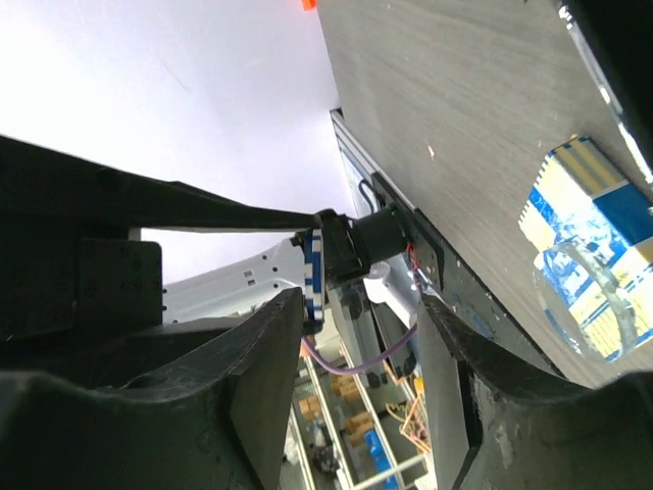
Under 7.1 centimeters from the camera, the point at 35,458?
Yes
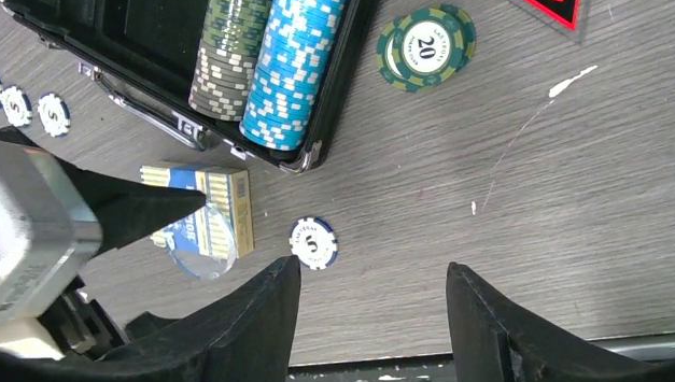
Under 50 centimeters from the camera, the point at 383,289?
Yes
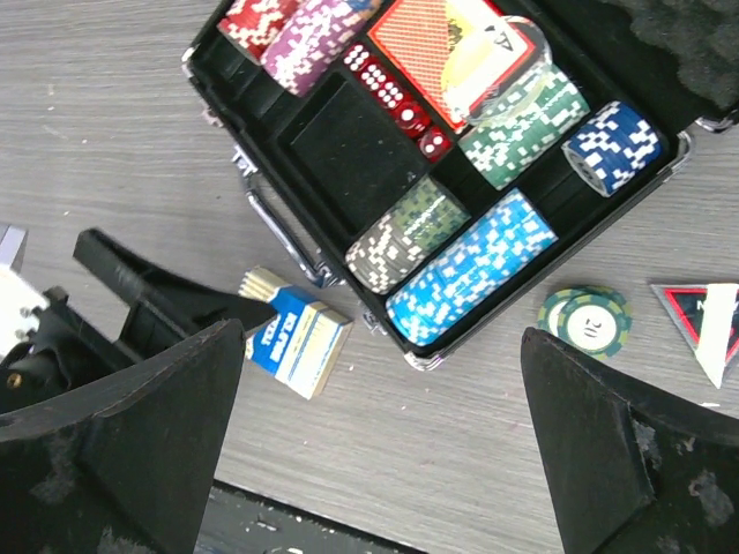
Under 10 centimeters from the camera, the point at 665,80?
No
